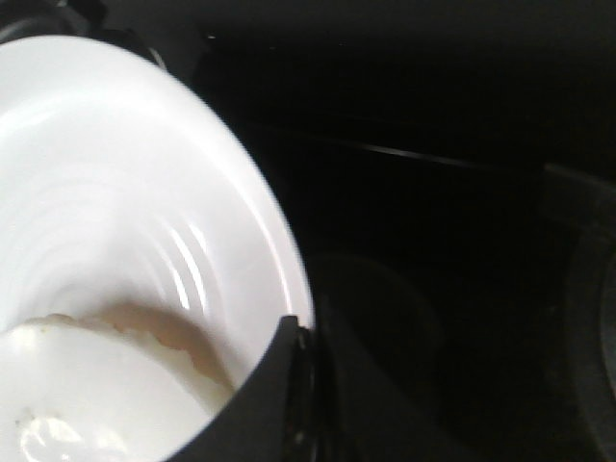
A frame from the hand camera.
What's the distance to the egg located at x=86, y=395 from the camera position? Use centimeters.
About 13.3 centimeters
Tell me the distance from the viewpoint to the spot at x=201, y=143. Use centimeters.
About 13.4 centimeters
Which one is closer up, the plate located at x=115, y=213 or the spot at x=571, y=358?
The plate located at x=115, y=213
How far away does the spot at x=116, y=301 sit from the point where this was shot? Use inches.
About 5.6 inches
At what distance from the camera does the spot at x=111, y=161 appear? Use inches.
About 5.7 inches
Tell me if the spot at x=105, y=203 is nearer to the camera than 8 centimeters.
No
